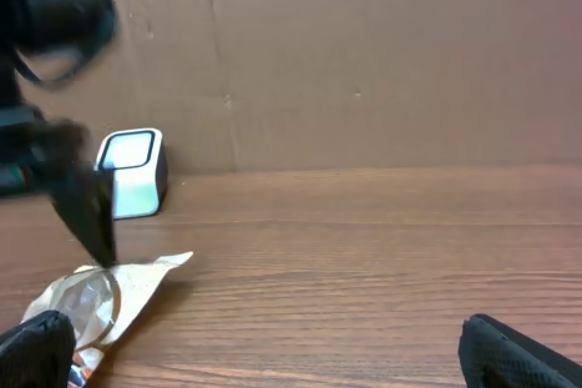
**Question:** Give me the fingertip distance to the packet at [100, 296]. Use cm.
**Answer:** 28.5 centimeters

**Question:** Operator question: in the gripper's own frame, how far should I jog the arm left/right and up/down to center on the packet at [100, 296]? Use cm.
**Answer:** 14.2 centimeters left and 15.3 centimeters down

